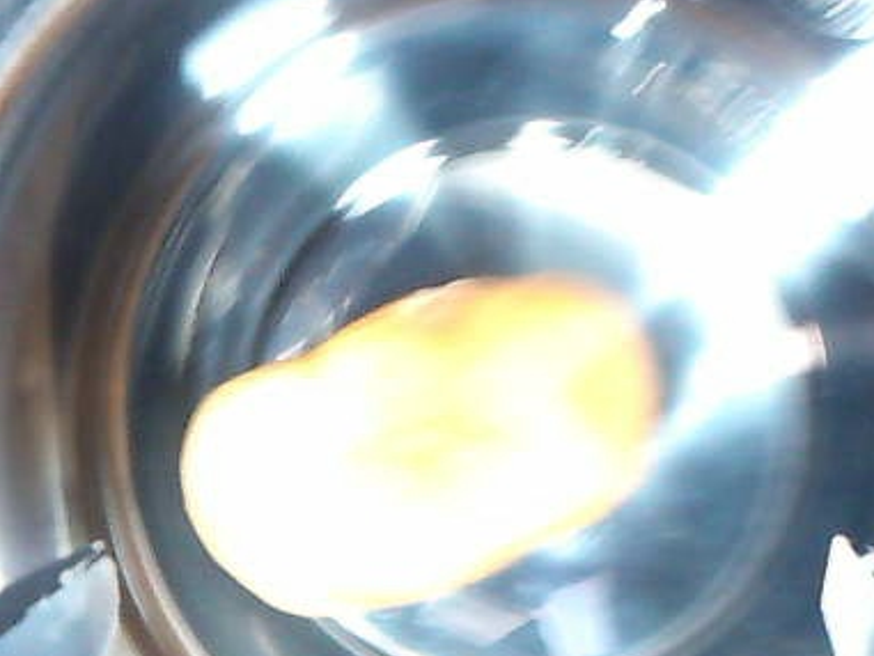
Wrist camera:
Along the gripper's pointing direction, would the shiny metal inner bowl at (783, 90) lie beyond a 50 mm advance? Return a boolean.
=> true
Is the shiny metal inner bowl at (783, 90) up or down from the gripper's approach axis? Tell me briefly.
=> Go up.
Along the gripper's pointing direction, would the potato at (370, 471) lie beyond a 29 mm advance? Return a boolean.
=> true
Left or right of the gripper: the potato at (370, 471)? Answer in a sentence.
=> To center on the potato at (370, 471), the arm must translate left.
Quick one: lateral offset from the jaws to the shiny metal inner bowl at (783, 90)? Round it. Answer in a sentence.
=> Centering the tool tip on the shiny metal inner bowl at (783, 90) calls for a sideways translation of 6 cm right.
